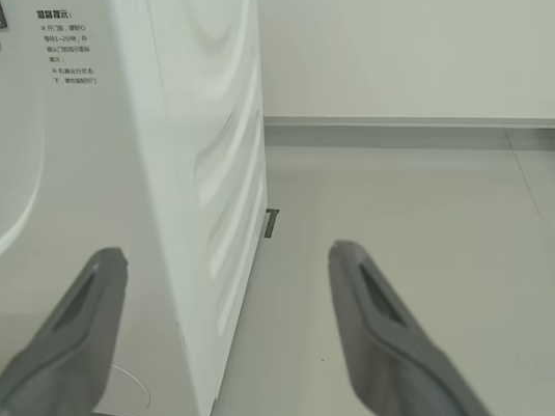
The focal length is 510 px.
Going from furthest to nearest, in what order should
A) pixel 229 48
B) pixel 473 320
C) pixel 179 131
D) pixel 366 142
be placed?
pixel 366 142, pixel 473 320, pixel 229 48, pixel 179 131

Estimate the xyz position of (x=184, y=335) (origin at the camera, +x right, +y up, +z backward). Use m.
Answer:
(-0.085, -0.116, -0.467)

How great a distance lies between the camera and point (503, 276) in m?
0.790

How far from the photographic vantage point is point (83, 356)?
83 millimetres

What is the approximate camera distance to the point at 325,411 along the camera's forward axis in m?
0.613

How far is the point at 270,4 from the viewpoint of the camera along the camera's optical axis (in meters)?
0.921

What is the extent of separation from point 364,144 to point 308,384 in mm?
608

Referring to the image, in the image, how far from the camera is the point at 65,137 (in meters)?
0.346

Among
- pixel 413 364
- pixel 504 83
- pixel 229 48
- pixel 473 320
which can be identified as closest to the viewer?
pixel 413 364

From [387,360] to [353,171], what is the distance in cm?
95.6

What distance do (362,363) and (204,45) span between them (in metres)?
0.411

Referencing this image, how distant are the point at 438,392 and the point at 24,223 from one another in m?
0.399

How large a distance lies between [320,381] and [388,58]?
609mm

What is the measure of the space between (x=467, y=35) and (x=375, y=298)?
3.127ft

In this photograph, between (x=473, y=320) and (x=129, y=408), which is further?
(x=473, y=320)

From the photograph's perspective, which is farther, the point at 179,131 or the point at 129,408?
the point at 129,408

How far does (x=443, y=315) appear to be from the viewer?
2.398 feet

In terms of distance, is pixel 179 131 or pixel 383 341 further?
pixel 179 131

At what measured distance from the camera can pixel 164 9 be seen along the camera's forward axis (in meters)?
0.355

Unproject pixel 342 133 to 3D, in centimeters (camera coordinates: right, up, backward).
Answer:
(14.4, 16.5, -115.8)

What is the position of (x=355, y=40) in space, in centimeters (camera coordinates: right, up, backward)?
(14.2, 30.7, -95.6)

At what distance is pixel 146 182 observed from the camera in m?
0.361

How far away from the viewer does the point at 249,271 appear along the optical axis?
76.0cm
